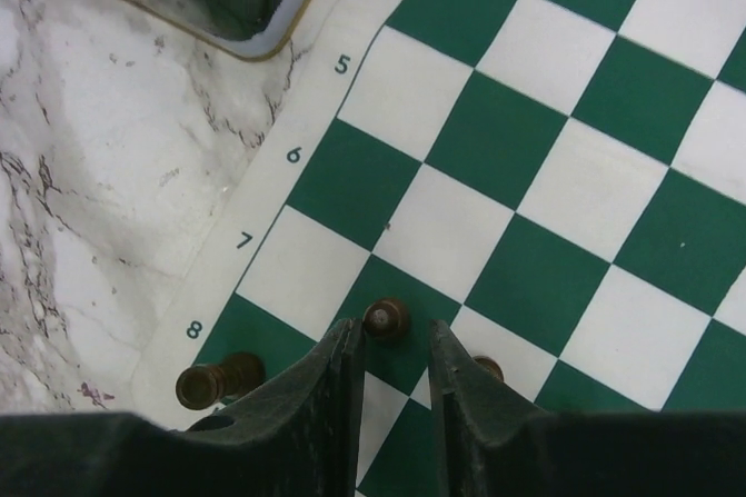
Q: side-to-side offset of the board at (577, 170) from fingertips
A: right: 0.063 m
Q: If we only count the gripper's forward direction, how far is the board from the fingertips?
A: around 0.052 m
